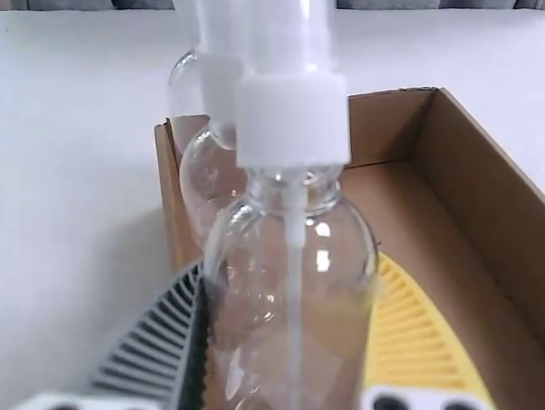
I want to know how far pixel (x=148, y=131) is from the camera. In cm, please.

33.9

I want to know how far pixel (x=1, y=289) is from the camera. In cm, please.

23.7

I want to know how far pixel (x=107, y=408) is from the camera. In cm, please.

7.5

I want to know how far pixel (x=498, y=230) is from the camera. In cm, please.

24.4

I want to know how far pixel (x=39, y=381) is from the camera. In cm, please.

20.3

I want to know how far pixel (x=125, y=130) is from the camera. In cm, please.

34.0

